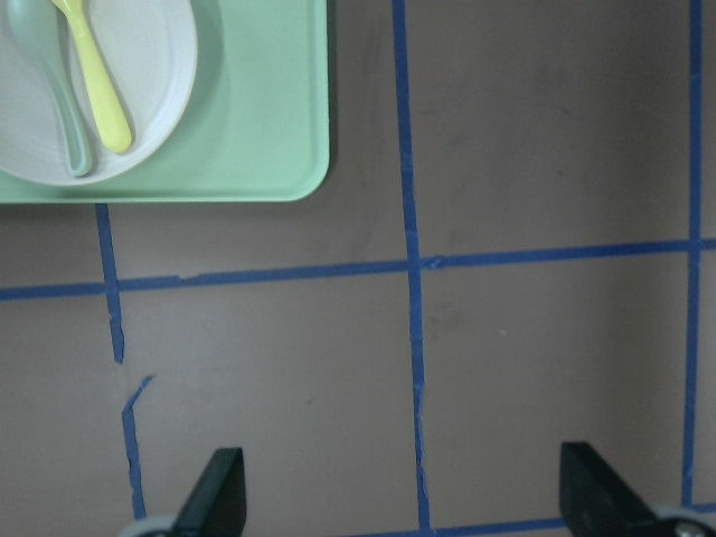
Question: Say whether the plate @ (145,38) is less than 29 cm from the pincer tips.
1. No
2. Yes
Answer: 1

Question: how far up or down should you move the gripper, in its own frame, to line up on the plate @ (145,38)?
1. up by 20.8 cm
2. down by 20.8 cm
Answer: 1

